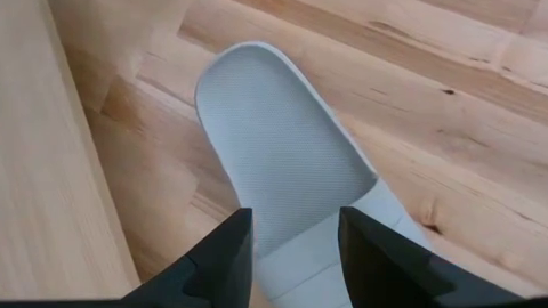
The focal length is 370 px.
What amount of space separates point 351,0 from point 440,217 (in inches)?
6.40

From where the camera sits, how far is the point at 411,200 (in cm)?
25.1

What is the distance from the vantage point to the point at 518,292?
0.231 metres

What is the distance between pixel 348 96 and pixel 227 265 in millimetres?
215

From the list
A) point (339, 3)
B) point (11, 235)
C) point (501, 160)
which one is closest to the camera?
point (501, 160)

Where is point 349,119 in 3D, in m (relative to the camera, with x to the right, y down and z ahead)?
(0.054, -0.025, 0.264)

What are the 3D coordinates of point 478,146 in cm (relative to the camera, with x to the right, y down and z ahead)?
(13.1, -0.5, 24.0)

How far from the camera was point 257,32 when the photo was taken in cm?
28.8

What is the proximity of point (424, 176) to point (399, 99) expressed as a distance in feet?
0.178

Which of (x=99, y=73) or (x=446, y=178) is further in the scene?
(x=99, y=73)

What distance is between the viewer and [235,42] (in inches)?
11.52

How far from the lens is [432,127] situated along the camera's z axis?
248 millimetres

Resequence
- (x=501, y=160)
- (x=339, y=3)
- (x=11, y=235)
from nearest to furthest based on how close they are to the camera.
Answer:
1. (x=501, y=160)
2. (x=339, y=3)
3. (x=11, y=235)

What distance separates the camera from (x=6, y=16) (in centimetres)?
30.6

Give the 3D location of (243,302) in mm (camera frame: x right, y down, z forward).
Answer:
(-7, 34, 84)

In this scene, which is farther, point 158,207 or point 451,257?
point 158,207

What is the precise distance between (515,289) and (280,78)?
20.2 centimetres

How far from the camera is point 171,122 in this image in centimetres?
30.8

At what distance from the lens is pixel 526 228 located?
230 millimetres

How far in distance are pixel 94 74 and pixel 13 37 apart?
0.222 ft

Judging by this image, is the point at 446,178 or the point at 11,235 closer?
the point at 446,178

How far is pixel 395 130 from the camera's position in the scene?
0.255m

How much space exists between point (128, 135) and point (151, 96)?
0.040 metres
